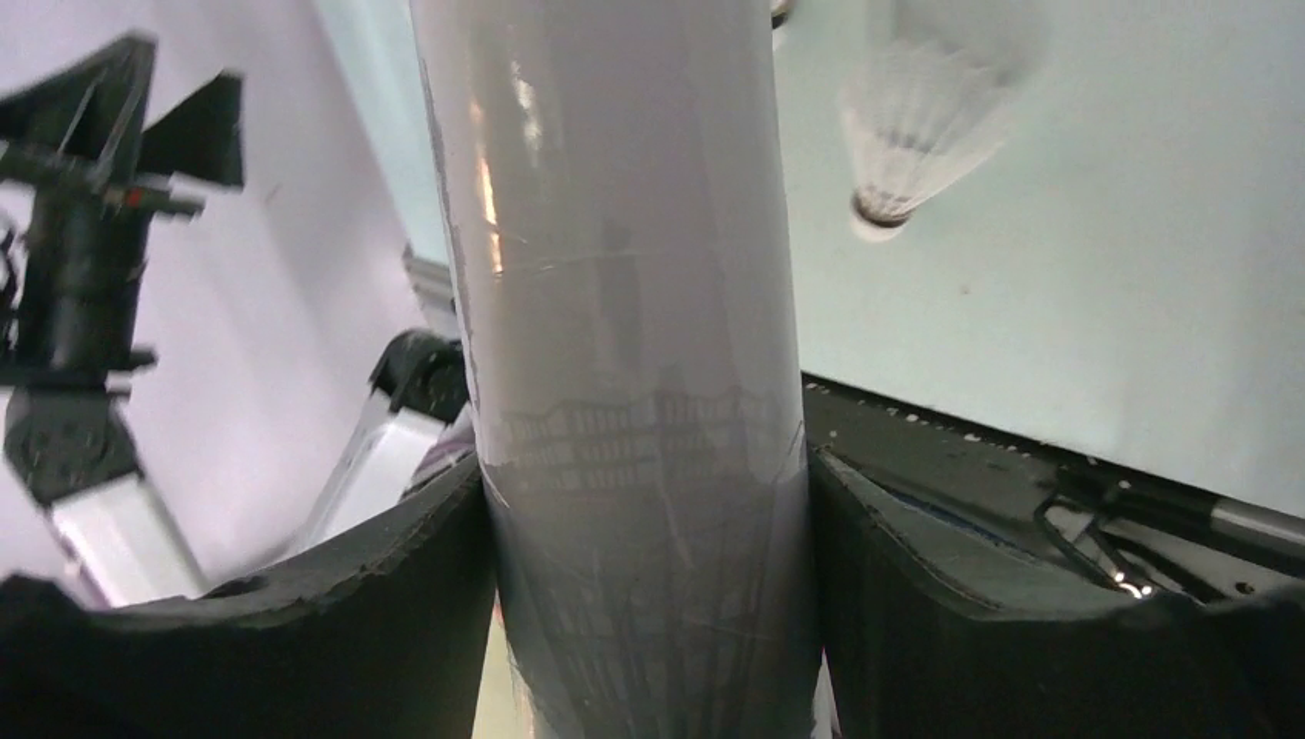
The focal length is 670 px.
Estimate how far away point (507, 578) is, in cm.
11.1
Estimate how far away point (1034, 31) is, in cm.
23.4
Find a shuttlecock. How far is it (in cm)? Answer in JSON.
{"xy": [936, 85], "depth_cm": 26.8}
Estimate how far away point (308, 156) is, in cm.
77.2
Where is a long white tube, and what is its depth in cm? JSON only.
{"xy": [605, 123], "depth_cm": 9.0}
